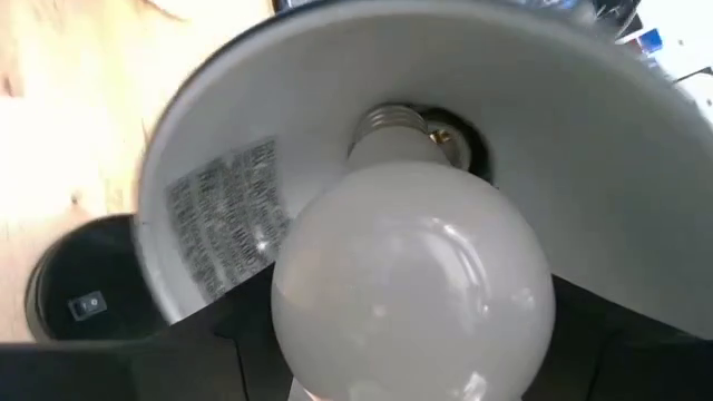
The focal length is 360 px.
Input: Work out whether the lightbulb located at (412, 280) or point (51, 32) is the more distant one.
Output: It would be point (51, 32).
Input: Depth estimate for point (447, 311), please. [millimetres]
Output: 62 millimetres or so.
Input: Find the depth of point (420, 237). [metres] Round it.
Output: It's 0.06 metres away.
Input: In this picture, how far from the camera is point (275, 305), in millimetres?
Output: 70 millimetres or so.
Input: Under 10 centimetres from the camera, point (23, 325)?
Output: No
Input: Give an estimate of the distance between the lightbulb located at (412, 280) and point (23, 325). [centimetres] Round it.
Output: ~33 centimetres
